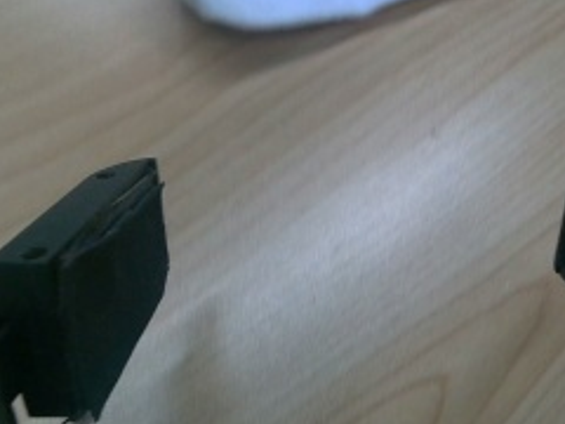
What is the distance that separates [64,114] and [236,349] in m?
0.089

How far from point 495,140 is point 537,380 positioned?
7.2cm

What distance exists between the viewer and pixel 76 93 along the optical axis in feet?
0.534

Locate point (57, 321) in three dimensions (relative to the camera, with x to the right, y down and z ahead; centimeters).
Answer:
(-2.9, 1.4, 7.0)

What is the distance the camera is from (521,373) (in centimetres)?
12.3

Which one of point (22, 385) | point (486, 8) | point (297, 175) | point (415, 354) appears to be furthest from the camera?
point (486, 8)

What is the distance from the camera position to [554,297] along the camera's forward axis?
0.131 metres

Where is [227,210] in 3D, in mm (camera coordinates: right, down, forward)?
(-15, 0, 144)

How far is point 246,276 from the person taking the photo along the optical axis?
0.444ft

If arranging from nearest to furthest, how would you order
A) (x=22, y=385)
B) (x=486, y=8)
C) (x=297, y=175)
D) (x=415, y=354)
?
(x=22, y=385), (x=415, y=354), (x=297, y=175), (x=486, y=8)

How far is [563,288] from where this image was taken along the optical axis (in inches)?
5.18

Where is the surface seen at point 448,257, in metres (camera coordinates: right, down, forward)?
(0.046, 0.013, 0.137)

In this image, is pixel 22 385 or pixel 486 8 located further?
pixel 486 8

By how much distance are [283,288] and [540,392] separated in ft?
0.225

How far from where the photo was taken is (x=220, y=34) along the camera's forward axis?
0.570ft

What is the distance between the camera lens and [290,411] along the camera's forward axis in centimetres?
12.0

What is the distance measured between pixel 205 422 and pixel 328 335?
3.5 cm

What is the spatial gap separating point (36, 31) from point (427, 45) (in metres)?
0.131

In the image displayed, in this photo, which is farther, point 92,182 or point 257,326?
point 257,326

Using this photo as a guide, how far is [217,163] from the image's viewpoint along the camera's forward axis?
0.151 metres

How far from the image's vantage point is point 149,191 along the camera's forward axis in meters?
0.096

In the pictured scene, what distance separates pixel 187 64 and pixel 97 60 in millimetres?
28

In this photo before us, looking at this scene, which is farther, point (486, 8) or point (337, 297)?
point (486, 8)
